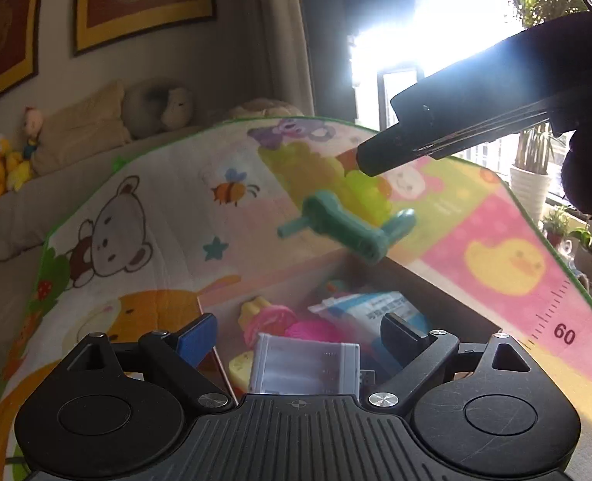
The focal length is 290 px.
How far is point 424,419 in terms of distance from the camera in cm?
5.0

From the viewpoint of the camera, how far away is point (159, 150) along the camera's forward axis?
579 mm

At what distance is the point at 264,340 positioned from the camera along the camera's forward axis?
0.133m

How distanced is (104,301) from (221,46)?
3.894 feet

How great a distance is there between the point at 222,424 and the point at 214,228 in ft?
1.478

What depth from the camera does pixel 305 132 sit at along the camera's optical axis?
52.7cm

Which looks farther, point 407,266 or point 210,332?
point 407,266

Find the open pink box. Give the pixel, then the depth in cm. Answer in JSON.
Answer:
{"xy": [446, 299], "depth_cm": 22.8}

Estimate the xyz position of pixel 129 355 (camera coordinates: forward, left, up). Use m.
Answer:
(0.082, 0.058, -0.040)

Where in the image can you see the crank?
(344, 226)

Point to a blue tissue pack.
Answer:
[378,309]

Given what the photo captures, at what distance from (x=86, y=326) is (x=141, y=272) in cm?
15.8

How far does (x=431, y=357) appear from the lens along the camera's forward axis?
0.255 feet

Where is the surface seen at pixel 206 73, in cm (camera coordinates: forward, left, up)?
(108.8, 40.0, 74.4)

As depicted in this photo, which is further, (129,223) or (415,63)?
(415,63)

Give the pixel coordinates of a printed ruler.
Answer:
(559, 327)

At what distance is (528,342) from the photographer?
0.223m

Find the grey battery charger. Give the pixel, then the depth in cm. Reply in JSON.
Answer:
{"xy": [305, 368], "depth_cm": 12.3}

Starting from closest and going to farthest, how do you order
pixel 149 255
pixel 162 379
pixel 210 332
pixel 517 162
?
1. pixel 162 379
2. pixel 210 332
3. pixel 149 255
4. pixel 517 162

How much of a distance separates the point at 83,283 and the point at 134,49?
108.7 cm

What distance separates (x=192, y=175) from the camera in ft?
1.666

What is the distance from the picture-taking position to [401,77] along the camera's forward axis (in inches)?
100.69
